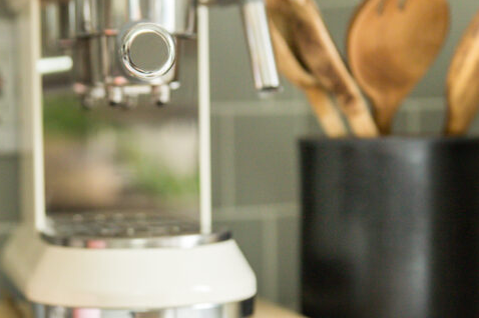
(1) Find the distance between the wooden spoon at (322, 56) and the camera. Give it in m. No need to be exact. Return JSON.
Solution: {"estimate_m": 1.2}
